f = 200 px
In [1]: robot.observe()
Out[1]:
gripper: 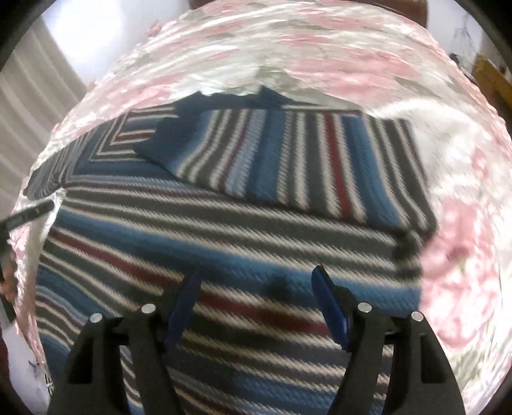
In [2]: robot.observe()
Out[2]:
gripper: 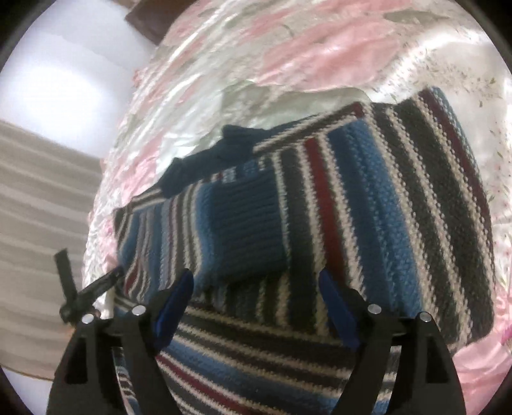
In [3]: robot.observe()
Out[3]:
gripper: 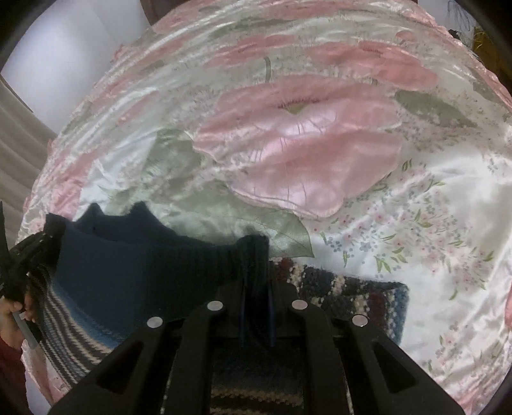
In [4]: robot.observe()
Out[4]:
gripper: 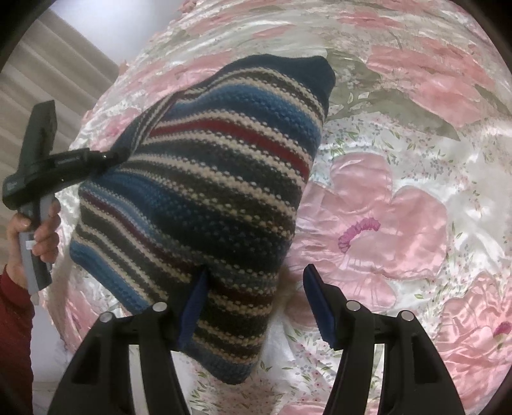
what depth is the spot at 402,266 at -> 12.9 centimetres
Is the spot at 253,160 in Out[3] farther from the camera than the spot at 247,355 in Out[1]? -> yep
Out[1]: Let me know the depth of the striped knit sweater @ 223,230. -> 18.3 centimetres
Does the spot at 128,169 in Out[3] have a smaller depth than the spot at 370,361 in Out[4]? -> nope
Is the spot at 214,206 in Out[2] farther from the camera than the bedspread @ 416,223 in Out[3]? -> yep
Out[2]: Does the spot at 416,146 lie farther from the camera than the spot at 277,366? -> nope
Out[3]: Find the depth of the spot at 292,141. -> 16.3 centimetres
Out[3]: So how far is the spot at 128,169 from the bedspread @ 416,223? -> 31.2 centimetres
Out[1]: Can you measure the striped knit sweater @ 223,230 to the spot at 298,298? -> 9.1 centimetres
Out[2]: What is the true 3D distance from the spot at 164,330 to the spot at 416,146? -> 17.4 centimetres
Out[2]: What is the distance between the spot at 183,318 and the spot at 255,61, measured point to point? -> 38.8 centimetres
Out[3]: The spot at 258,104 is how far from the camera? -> 19.5 centimetres
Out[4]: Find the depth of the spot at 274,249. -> 11.6 centimetres
